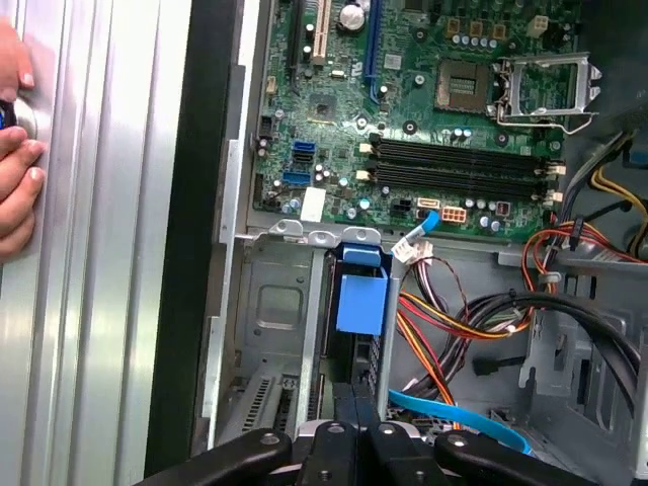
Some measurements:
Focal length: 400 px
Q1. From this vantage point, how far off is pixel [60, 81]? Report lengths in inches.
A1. 13.3

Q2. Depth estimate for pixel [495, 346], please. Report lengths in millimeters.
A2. 344

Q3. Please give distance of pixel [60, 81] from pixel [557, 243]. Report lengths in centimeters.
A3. 43.3

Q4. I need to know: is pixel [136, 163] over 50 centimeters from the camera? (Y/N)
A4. N

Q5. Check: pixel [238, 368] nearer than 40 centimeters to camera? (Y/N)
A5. Y

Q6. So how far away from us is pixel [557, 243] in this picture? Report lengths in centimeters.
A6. 31.3

